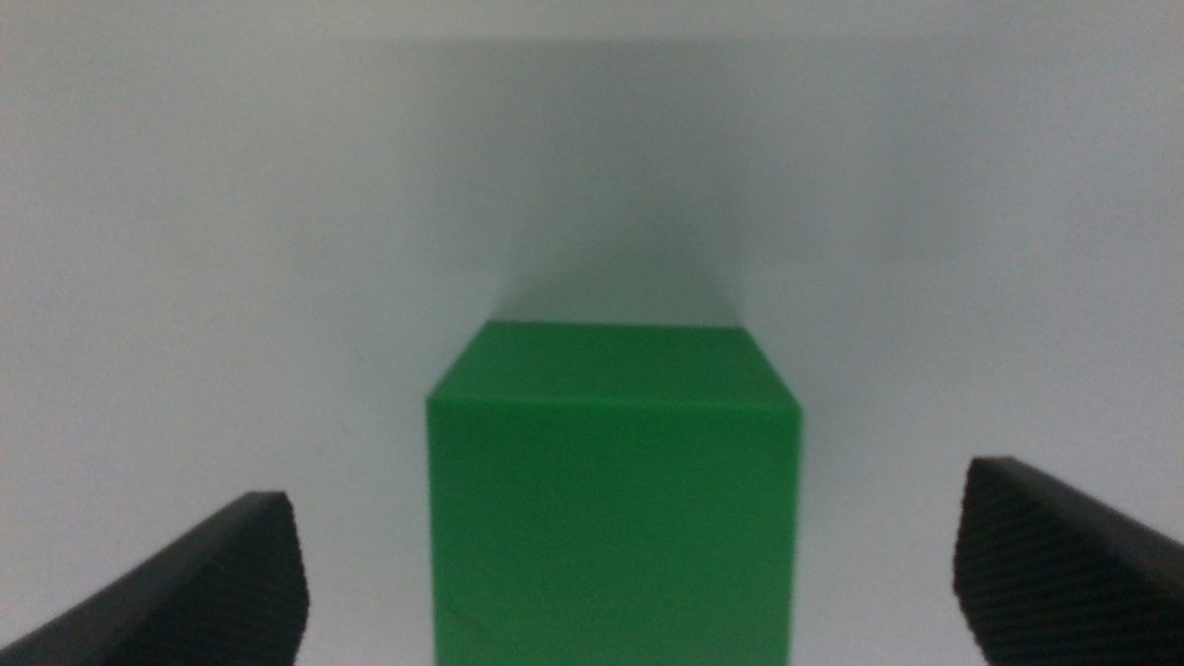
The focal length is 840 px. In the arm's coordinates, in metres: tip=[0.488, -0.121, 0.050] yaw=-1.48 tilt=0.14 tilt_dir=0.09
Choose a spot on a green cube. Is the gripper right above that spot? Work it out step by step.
Green cube: at (618, 485)
Spot straight below the gripper: (618, 528)
Gap right in the picture ~ 0.000 m
Gap up in the picture ~ 0.007 m
Picture right, in the arm's axes = (cos(yaw), sin(yaw)) = (cos(-1.48), sin(-1.48)) = (0.091, -0.996)
Picture up, in the arm's axes = (-sin(yaw), cos(yaw)) = (0.996, 0.091)
Move = gap right * picture right + gap up * picture up = 0.000 * (0.091, -0.996) + 0.007 * (0.996, 0.091) = (0.007, 0.001) m
Goal = tip + move = (0.488, -0.121) + (0.007, 0.001) = (0.495, -0.120) m
Length of the move = sqrt(0.007**2 + 0.001**2) = 0.007 m
Lined up (within 0.02 m)? 0.007 < 0.02, so yes
